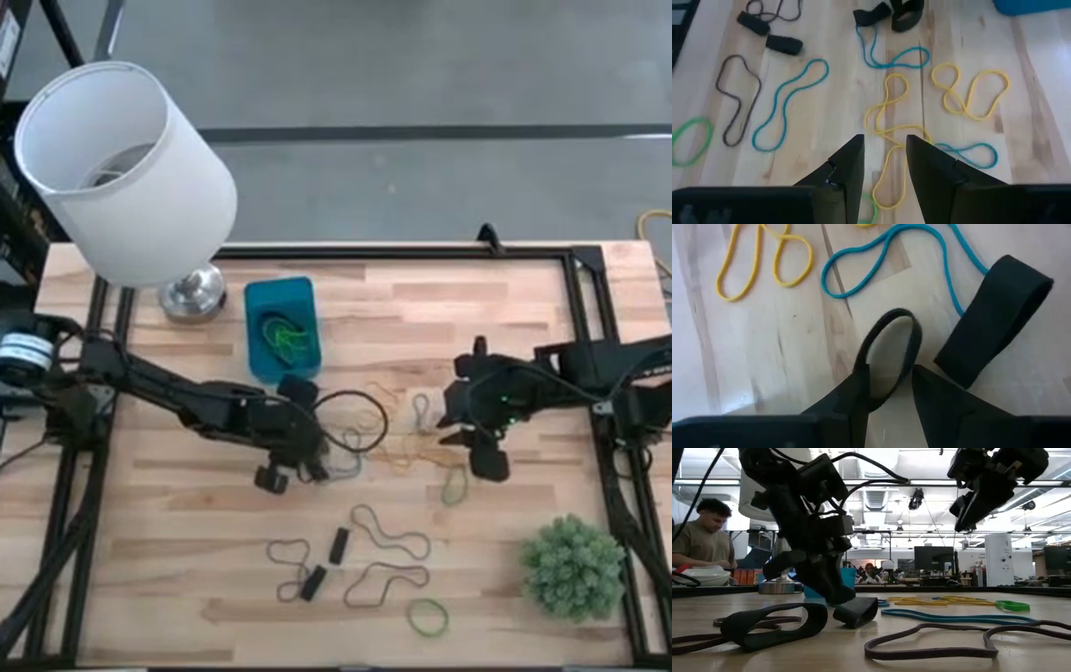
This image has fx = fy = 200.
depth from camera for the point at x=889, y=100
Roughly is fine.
0.25 metres

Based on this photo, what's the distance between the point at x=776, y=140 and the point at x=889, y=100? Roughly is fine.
0.15 metres

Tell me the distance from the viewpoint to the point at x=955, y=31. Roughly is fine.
0.27 metres

